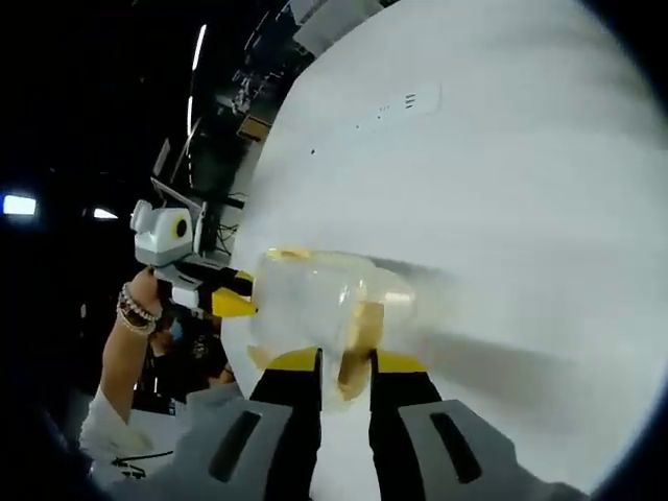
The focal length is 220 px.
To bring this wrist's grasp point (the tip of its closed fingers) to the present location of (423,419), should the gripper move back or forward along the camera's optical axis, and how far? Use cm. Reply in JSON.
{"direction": "back", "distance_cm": 7.6}

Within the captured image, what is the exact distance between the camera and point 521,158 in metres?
0.11

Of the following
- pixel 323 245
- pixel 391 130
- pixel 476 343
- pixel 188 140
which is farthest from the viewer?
pixel 188 140

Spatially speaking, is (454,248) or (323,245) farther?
(323,245)

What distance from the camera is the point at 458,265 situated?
14.8 cm

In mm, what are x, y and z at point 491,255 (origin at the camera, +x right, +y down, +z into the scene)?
(103, 1, 129)

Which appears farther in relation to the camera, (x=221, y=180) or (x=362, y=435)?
(x=221, y=180)

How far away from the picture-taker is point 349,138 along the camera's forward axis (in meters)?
0.30

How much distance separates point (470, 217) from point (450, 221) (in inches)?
0.69

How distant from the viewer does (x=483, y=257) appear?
133 mm

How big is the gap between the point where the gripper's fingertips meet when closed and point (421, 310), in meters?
0.06

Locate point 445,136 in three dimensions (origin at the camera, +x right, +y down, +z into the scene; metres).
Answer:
(0.097, -0.112, 0.172)

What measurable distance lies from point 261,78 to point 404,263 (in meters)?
5.65

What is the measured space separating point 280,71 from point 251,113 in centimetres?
123.7

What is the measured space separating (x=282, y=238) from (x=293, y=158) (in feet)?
0.64

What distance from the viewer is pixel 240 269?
60.9cm

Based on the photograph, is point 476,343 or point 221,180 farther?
point 221,180

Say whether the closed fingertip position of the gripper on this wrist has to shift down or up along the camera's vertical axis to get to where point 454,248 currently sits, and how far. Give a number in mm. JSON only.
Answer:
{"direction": "up", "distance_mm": 59}

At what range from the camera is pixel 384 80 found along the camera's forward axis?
0.855ft

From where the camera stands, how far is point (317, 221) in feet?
1.02

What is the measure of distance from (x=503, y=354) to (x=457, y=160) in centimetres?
15.7

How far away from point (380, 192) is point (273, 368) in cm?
19.6

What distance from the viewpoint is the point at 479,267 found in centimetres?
13.5

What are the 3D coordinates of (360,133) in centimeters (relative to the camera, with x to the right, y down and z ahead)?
(2.5, -17.0, 27.7)

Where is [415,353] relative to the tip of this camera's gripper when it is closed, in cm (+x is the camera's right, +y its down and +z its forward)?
(4.7, 2.4, 3.0)

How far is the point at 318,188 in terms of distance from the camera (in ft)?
1.09

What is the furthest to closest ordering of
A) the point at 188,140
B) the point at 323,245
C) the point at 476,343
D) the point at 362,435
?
the point at 188,140, the point at 323,245, the point at 362,435, the point at 476,343
